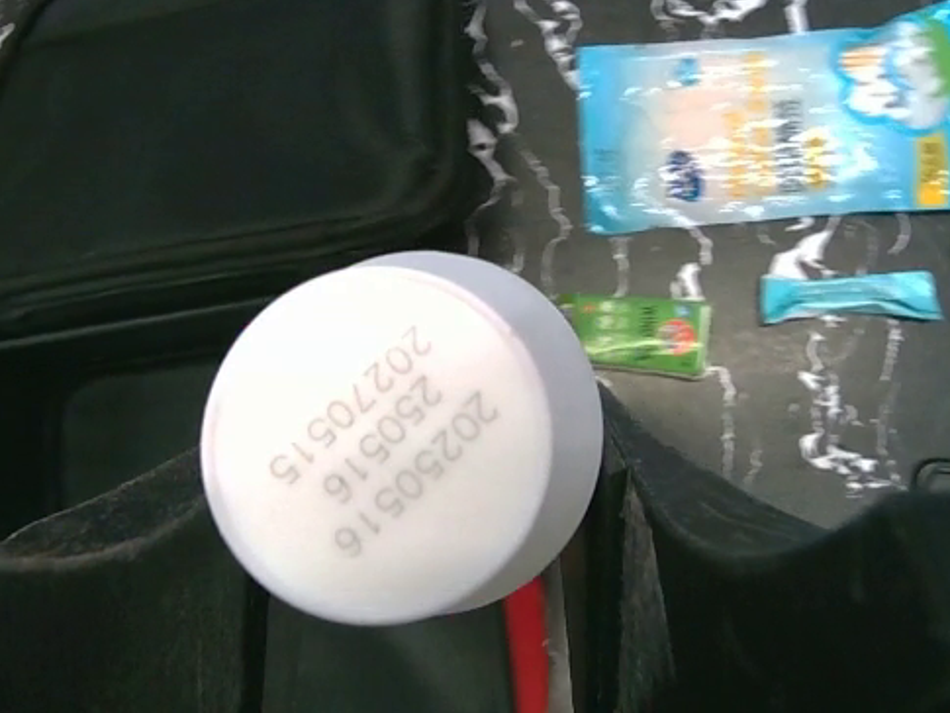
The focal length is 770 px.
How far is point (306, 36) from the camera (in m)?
0.361
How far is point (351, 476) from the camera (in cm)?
8.4
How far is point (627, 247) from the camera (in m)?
0.369
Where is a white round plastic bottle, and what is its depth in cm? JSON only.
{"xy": [404, 422], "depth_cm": 8.4}
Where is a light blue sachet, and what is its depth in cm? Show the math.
Position in the image: (905, 294)
Edges: (760, 299), (936, 295)
Size in the image = sqrt((936 - 760)**2 + (299 - 295)**2) = 176 px
Actual size ~ 7.5 cm
Distance from the camera = focal length * actual size / size in the image = 770 * 7.5 / 176 = 32.8 cm
